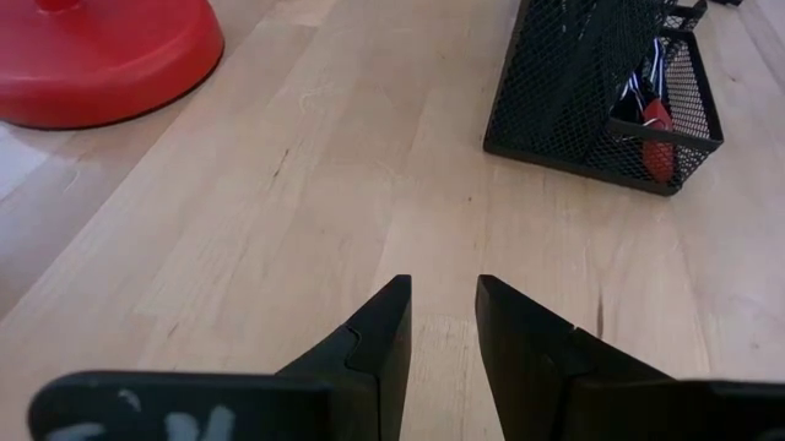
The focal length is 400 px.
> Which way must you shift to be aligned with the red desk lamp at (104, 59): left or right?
Left.
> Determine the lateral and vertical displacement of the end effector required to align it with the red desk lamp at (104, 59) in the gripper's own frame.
Left 17.5 centimetres, up 6.7 centimetres.
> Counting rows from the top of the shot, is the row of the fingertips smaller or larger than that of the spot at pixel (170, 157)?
Larger.
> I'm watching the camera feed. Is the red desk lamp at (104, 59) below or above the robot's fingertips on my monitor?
Above.
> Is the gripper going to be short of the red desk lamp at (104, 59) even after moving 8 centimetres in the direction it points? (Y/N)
Y.
